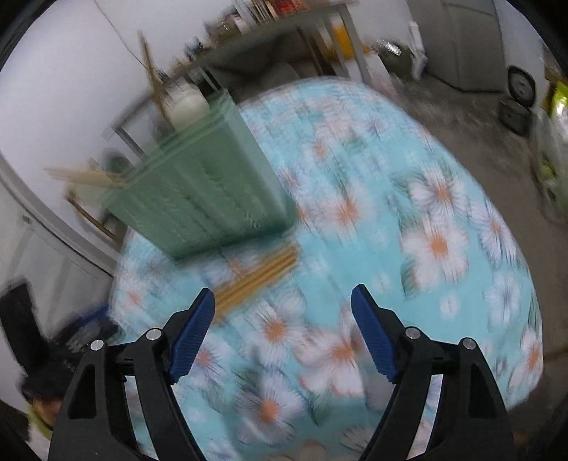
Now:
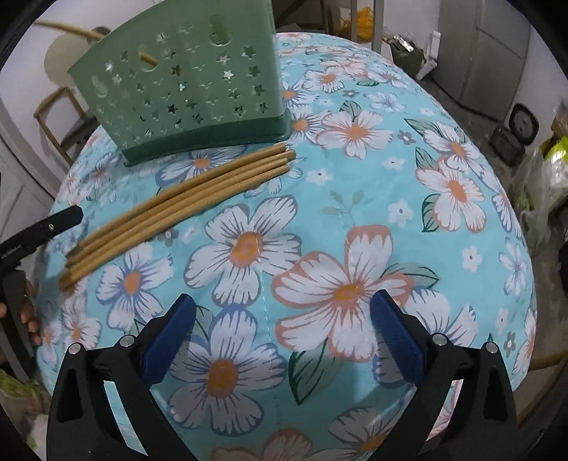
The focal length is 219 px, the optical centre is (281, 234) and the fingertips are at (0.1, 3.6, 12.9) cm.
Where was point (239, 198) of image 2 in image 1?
[265, 292]
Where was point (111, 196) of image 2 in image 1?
[170, 292]
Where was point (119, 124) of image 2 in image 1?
[156, 235]
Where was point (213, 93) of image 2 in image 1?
[223, 209]
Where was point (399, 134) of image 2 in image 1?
[385, 199]
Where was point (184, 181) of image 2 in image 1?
[223, 279]
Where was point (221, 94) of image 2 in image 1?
[229, 208]
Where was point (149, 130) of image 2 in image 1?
[183, 238]
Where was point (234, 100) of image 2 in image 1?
[241, 210]
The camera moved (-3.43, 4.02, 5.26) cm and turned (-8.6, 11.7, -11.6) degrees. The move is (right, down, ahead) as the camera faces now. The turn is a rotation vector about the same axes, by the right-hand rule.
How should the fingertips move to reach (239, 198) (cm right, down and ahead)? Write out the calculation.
Same point in image 1: (265, 292)
Lens distortion: small
Without the rotation = (265, 292) rotated by (8.6, -11.7, 11.6) degrees = (212, 251)
Parallax in y = 251 - 198 = 53 px
Pixels from centre = 251 - 234 = 17 px
Depth = (focal length × move down - pixels from centre × move ahead) / parallax = (219 × 4.02 - 17 × 5.26) / 53 = (880.38 - 89.42) / 53 = 790.96 / 53 = 14.9 cm
Right of the camera ≈ -2.9 cm
Down from the camera ≈ -2.6 cm
Offset = (right, down, depth) - fingertips = (-2.9, -2.6, 14.9) - (0.1, 3.6, 12.9) = (-3.0, -6.2, 2.0) cm
Would the fingertips close on that exact spot? no
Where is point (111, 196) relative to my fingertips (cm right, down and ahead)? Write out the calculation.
Same point in image 1: (170, 292)
Lens distortion: too large to triangulate
Depth ≈ 16.4 cm
Right of the camera ≈ -16.6 cm
Down from the camera ≈ -3.7 cm
Offset = (right, down, depth) - fingertips = (-16.6, -3.7, 16.4) - (0.1, 3.6, 12.9) = (-16.7, -7.3, 3.5) cm
Would the fingertips close on that exact spot? no
